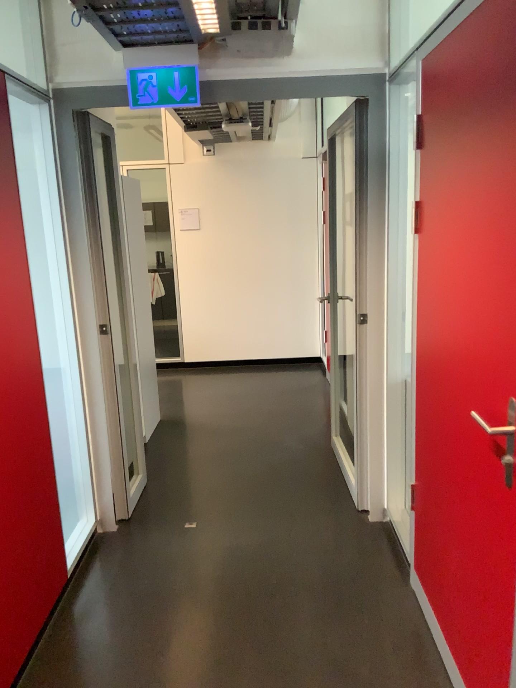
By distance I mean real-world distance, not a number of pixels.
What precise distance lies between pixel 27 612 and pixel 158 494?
1310 mm

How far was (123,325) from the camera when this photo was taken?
139 inches

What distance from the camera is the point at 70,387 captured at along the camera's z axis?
2707mm

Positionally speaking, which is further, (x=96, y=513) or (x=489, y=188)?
(x=96, y=513)

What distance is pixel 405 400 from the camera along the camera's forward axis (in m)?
2.62

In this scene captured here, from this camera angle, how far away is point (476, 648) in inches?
63.2

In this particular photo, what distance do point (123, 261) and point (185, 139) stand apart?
1.68 metres

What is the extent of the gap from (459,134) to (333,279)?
8.41ft

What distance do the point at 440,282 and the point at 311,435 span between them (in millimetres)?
2492

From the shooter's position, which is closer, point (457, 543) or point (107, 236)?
point (457, 543)

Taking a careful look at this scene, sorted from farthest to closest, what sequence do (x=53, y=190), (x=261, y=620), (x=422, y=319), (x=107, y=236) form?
(x=107, y=236) > (x=53, y=190) > (x=261, y=620) > (x=422, y=319)

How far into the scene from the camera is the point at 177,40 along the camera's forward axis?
8.11 feet

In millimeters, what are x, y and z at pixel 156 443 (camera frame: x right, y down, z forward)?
(-731, 775, 4102)

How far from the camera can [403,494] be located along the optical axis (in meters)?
2.74

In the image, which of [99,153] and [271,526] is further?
[271,526]

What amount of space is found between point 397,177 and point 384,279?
476mm

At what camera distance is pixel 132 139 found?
175 inches

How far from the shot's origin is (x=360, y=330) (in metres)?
3.46

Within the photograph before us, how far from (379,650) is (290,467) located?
1.61 metres

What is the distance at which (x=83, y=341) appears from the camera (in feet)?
9.14

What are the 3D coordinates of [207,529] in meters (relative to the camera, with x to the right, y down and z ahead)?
(-0.26, 1.01, 2.95)

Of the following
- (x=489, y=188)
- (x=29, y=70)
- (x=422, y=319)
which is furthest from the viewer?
(x=29, y=70)

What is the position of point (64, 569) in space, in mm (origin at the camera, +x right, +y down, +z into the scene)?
(-825, 1001, 2430)
